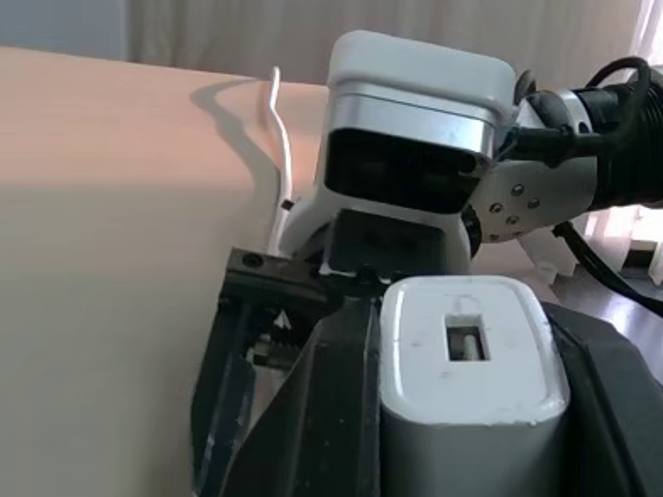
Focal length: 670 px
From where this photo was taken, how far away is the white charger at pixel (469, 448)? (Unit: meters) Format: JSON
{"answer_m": 0.071}

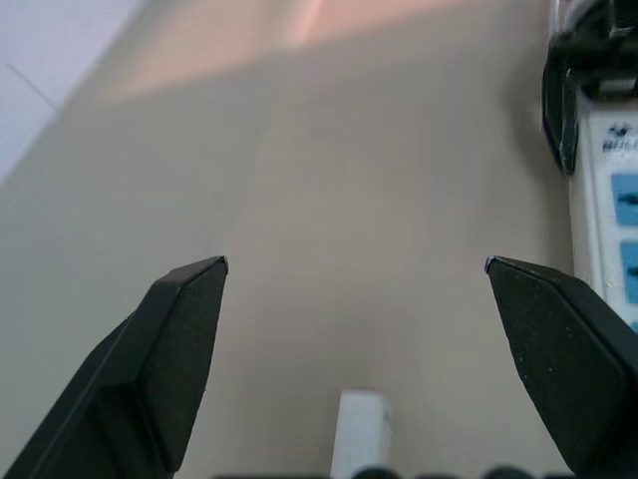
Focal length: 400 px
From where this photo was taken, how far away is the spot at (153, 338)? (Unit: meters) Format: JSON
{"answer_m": 0.064}

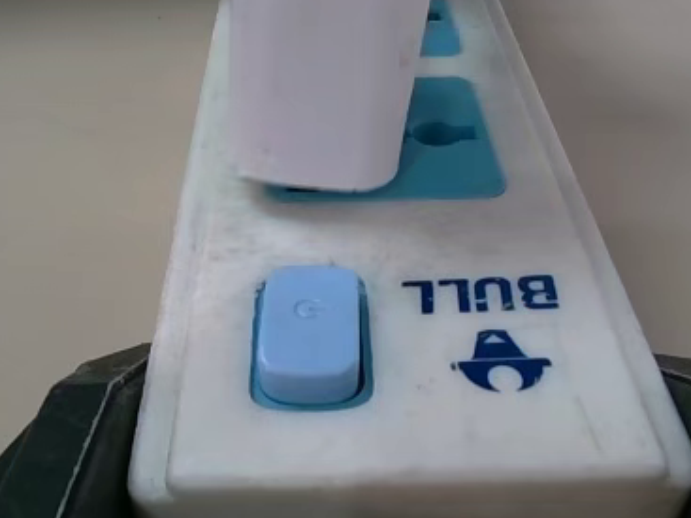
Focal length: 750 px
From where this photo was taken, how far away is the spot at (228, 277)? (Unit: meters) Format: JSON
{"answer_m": 0.086}

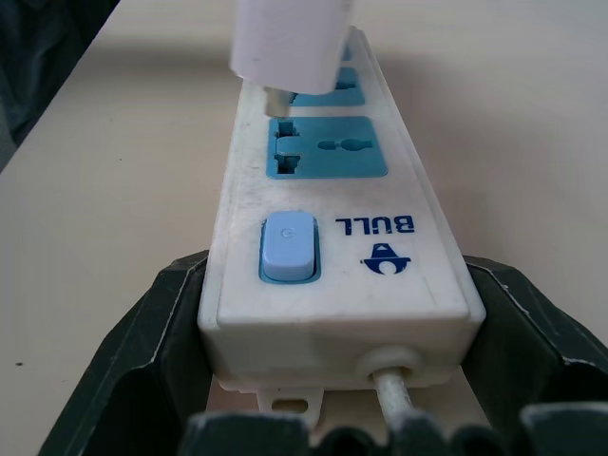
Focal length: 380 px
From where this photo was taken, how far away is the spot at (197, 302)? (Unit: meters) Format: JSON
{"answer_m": 0.073}

